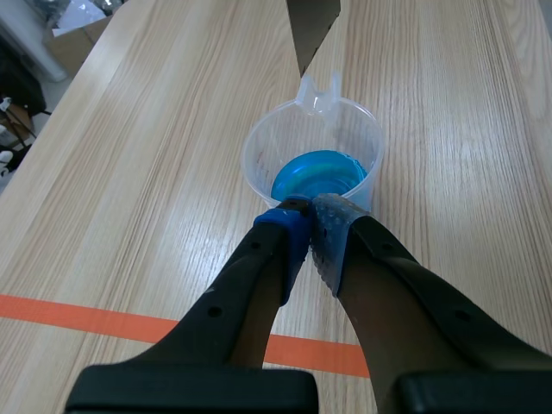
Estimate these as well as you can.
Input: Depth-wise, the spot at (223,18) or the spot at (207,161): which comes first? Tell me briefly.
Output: I'd say the spot at (207,161).
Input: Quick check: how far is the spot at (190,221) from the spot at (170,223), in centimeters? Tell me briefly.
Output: They're about 2.1 centimeters apart.
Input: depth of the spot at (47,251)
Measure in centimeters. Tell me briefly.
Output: It's roughly 34.5 centimeters from the lens.
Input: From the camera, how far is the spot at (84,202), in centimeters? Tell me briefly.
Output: 36.8 centimeters or so.
